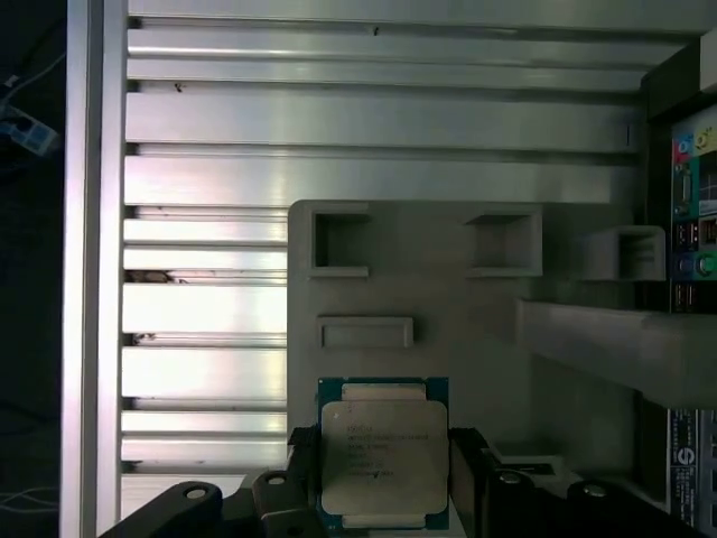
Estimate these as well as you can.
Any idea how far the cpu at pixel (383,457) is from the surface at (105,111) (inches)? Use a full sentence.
In the real scene, the cpu at pixel (383,457) and the surface at (105,111) are separated by 10.4 inches, point to point.

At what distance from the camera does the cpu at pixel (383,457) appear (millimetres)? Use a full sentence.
Seen from the camera, the cpu at pixel (383,457) lies at a depth of 143 millimetres.

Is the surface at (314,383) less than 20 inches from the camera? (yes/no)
Yes.

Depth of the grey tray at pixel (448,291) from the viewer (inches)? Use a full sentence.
The grey tray at pixel (448,291) has a depth from the camera of 10.7 inches.

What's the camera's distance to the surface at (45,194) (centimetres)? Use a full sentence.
The camera is separated from the surface at (45,194) by 102.3 centimetres.

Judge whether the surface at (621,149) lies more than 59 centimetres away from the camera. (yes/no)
No.

